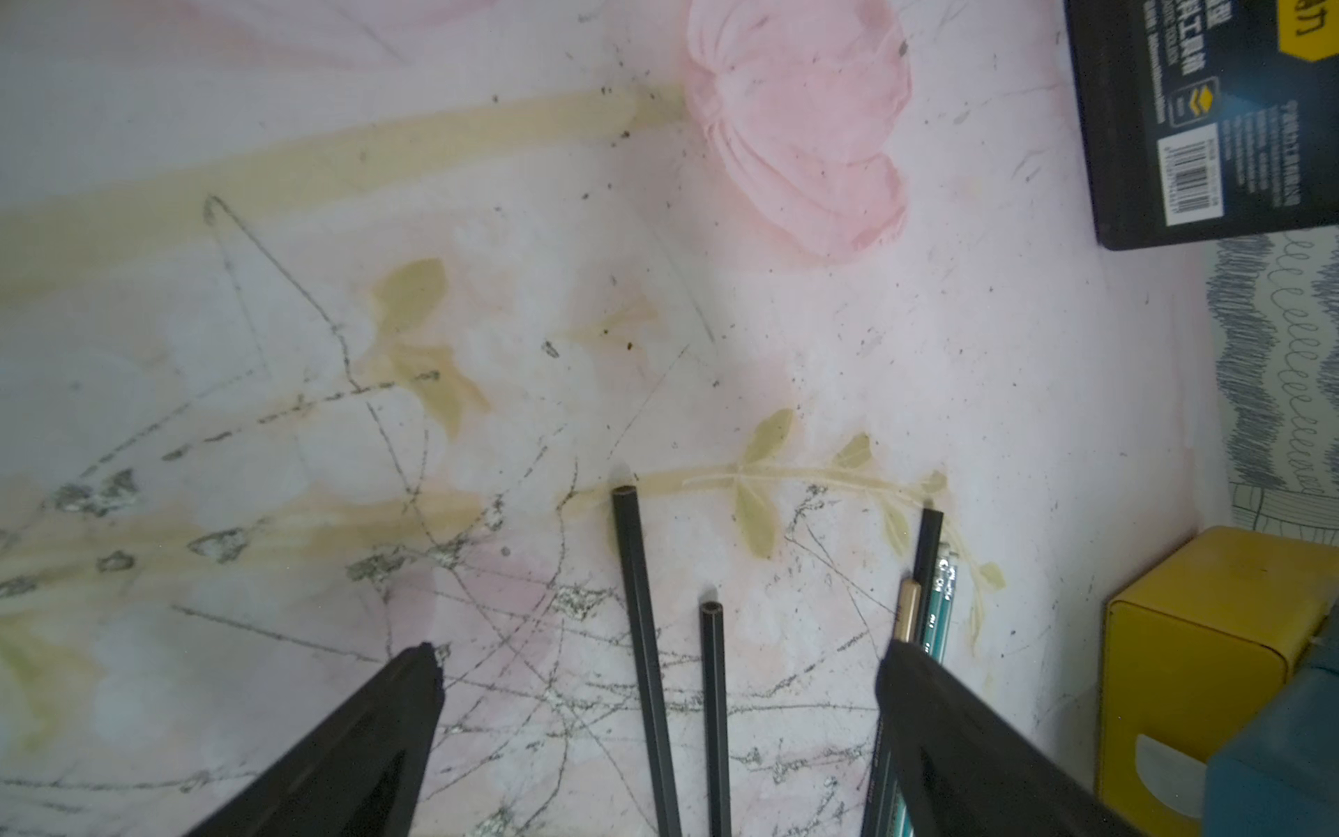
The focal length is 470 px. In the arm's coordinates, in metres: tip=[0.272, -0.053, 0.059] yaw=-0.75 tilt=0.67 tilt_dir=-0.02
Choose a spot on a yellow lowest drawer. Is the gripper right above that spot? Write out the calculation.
Yellow lowest drawer: pixel (1211, 629)
Going straight down, the gripper lands at: (582, 593)
Gap right in the picture: about 0.357 m
Gap up in the picture: about -0.076 m
Picture right, in the arm's axes = (cos(yaw), sin(yaw)) = (cos(-0.75), sin(-0.75)) = (0.732, -0.682)
Picture up, in the arm's axes = (-sin(yaw), cos(yaw)) = (0.682, 0.732)
Move = gap right * picture right + gap up * picture up = 0.357 * (0.732, -0.682) + (-0.076) * (0.682, 0.732) = (0.209, -0.299) m
Target = tip + move = (0.272, -0.053) + (0.209, -0.299) = (0.481, -0.352) m
Distance to move = sqrt(0.209^2 + (-0.299)^2) = 0.365 m
Lined up (within 0.02 m)? 0.365 >= 0.02, so no
